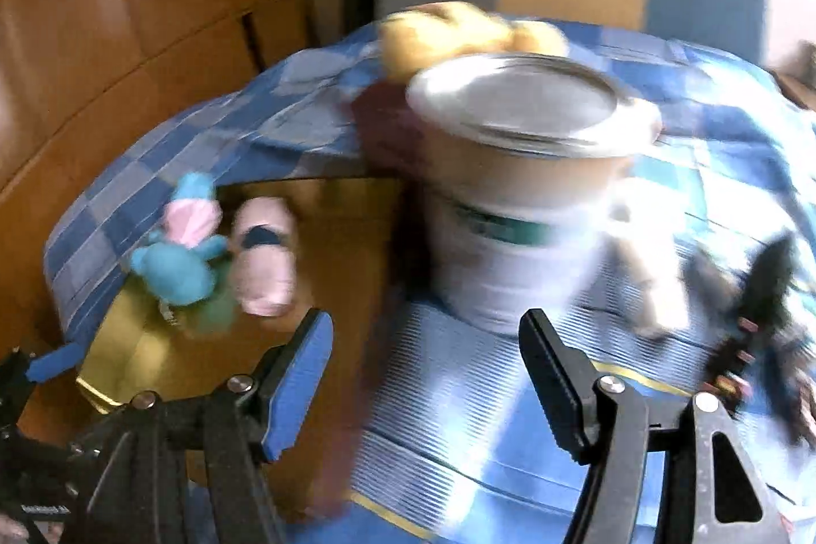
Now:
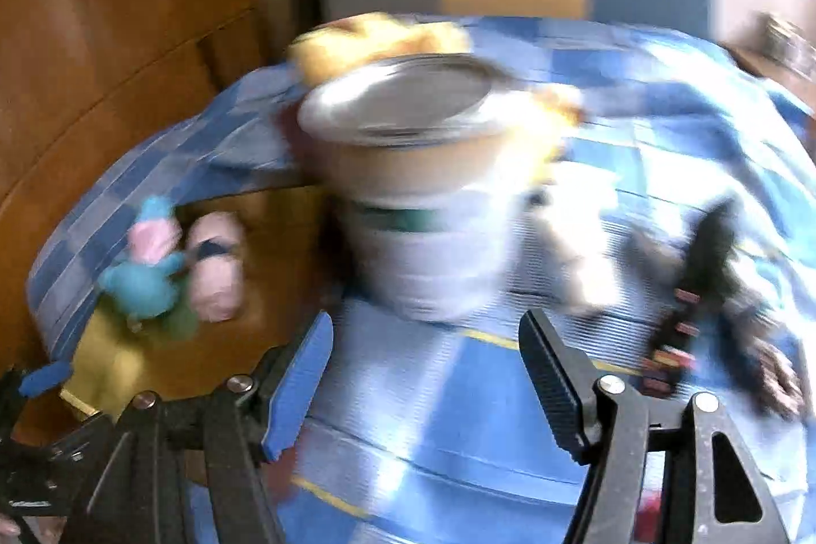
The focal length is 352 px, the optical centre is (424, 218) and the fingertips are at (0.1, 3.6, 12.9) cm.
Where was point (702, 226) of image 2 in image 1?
[763, 259]
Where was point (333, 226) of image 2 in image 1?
[411, 226]
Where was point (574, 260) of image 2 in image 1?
[648, 281]
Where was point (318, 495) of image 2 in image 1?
[378, 513]
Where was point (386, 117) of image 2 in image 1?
[505, 117]
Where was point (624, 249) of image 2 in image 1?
[689, 273]
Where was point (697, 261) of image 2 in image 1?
[757, 292]
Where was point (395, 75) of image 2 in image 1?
[504, 70]
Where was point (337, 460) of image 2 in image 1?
[403, 477]
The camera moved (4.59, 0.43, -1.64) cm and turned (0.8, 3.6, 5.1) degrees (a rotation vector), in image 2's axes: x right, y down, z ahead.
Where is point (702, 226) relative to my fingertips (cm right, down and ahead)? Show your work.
Same point in image 1: (763, 259)
Lens distortion: too large to triangulate
Depth: about 20.7 cm
Right of the camera: about 21.3 cm
Down from the camera: about 0.6 cm
From the fingertips = (right, down, depth) - fingertips = (21.3, 0.6, 20.7) - (0.1, 3.6, 12.9) = (21.2, -3.0, 7.8) cm
Would the fingertips close on that exact spot? no
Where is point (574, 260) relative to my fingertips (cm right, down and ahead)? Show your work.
Same point in image 1: (648, 281)
Lens distortion: too large to triangulate
Depth: about 24.6 cm
Right of the camera: about 11.2 cm
Down from the camera: about 3.2 cm
From the fingertips = (right, down, depth) - fingertips = (11.2, 3.2, 24.6) - (0.1, 3.6, 12.9) = (11.1, -0.4, 11.7) cm
Would the fingertips close on that exact spot? no
